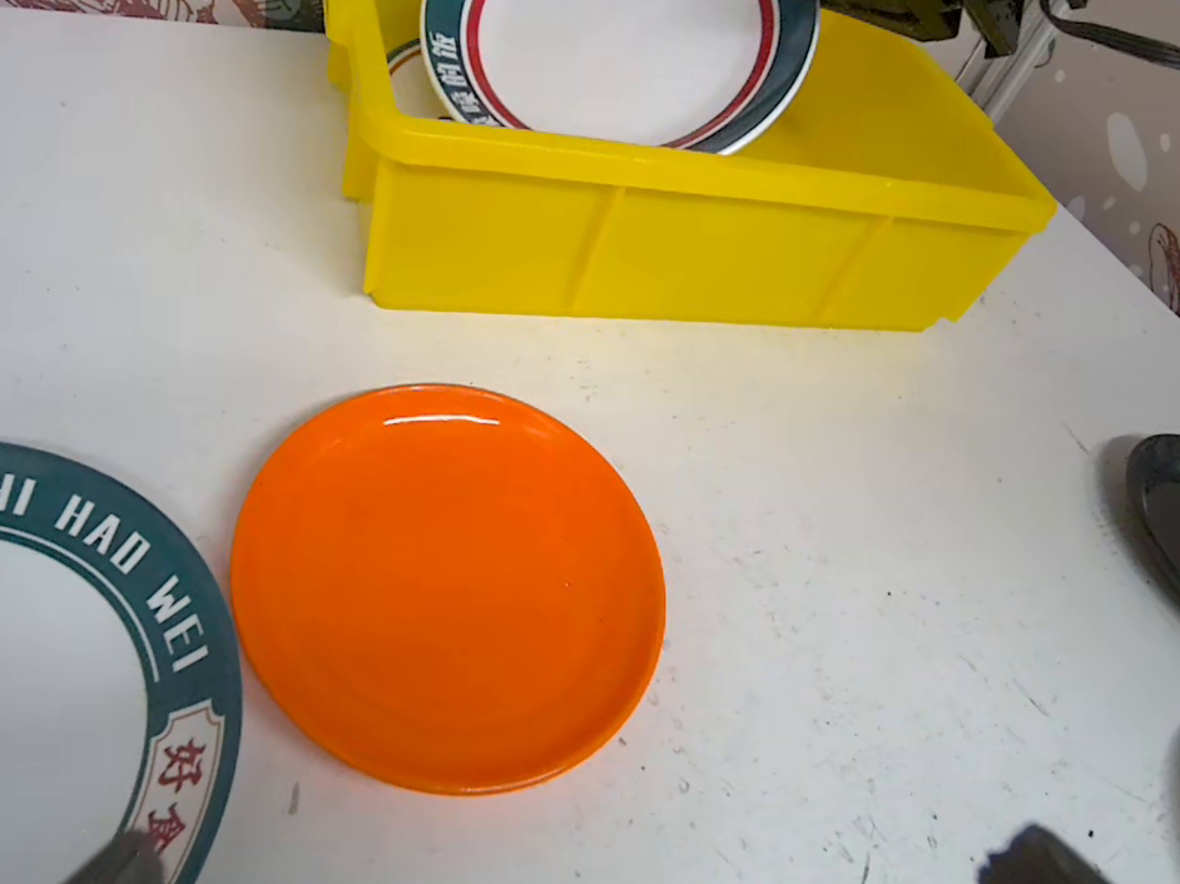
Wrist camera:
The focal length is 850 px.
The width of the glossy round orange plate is 6.0 inches.
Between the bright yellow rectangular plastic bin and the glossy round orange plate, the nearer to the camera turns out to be the glossy round orange plate.
